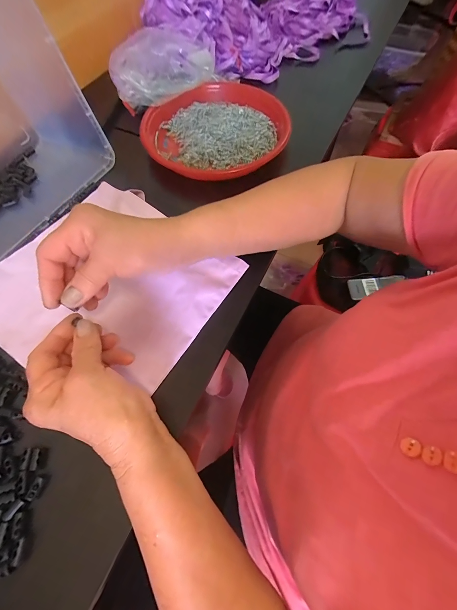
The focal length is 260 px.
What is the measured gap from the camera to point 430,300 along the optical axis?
8.20 inches

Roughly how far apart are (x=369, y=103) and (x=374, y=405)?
209.9 centimetres

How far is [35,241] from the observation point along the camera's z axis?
350 millimetres

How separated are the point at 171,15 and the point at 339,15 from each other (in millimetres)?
393

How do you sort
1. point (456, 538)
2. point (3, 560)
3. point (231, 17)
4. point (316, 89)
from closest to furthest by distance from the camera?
1. point (456, 538)
2. point (3, 560)
3. point (231, 17)
4. point (316, 89)

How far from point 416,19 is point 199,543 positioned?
2581mm

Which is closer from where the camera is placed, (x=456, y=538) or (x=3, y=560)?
(x=456, y=538)

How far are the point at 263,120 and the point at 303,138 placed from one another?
0.251 m

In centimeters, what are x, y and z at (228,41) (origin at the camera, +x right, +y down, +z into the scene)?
(0.0, -49.5, 49.7)

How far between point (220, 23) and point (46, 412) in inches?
28.32

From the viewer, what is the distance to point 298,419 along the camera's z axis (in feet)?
0.855

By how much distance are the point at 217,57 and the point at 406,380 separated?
0.642 metres

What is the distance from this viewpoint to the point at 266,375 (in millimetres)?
428

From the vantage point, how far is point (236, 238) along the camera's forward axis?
0.910 feet

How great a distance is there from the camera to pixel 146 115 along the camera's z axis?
1.431ft

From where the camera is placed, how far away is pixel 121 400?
0.209 meters

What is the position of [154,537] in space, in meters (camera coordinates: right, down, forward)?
(-0.054, 0.169, 0.193)

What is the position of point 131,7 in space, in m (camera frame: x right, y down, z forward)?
(-0.206, -0.636, 0.565)

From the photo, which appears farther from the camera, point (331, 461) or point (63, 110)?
point (63, 110)

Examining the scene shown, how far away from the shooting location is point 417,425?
0.178 meters

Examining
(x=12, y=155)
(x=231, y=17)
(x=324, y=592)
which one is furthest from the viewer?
(x=231, y=17)

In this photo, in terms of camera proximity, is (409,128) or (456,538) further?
(409,128)

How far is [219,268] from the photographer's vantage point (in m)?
0.332
